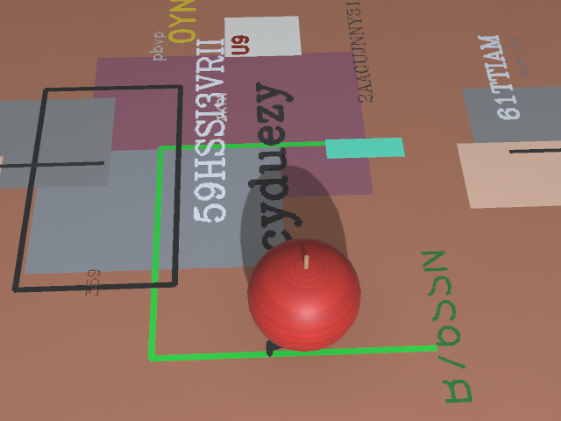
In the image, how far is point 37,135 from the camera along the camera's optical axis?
576 millimetres

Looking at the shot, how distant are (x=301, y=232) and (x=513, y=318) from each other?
0.138 meters

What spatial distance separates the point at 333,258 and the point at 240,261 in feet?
0.269

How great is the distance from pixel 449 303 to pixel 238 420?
0.470 ft

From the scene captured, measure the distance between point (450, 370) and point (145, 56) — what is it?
315 millimetres

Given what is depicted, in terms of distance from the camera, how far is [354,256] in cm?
52.3

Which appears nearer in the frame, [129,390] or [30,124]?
[129,390]

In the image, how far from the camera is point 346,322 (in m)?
0.456

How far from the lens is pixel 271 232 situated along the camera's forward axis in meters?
0.533

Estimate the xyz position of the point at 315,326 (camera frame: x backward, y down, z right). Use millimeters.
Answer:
(-447, 61, 18)

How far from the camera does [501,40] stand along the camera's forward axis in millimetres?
634

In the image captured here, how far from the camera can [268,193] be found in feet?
1.806

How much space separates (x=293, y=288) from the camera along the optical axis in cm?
44.5

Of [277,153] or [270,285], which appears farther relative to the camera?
[277,153]

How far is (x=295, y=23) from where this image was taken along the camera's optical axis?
64.3 cm

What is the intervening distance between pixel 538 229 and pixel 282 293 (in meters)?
0.189

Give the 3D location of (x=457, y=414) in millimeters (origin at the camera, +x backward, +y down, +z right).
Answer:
(-465, 112, 97)

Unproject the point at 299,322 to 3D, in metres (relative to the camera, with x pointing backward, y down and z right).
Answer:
(-0.445, 0.059, 0.010)

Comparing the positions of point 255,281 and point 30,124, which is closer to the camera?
point 255,281

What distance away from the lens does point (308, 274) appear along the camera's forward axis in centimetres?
44.8

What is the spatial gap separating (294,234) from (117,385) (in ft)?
0.468
